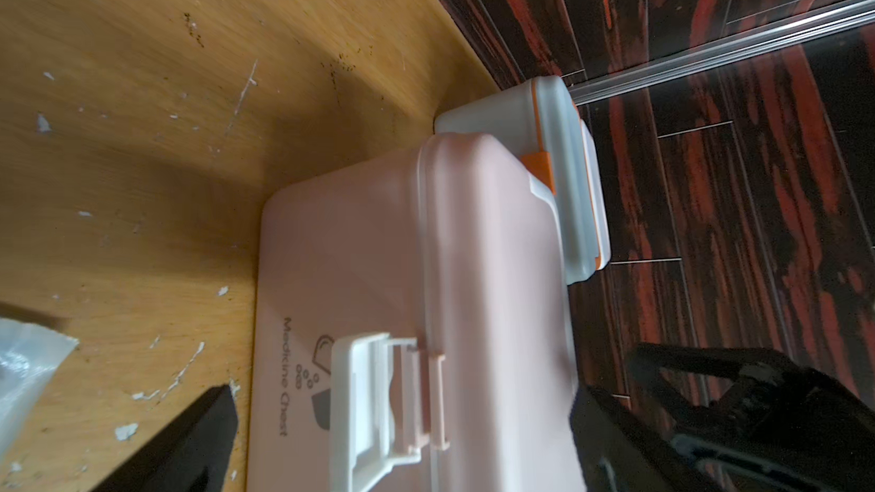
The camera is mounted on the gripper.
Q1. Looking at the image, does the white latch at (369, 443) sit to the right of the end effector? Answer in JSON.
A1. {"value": false}

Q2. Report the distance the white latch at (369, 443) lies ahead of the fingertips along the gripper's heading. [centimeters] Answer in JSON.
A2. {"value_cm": 1.4}

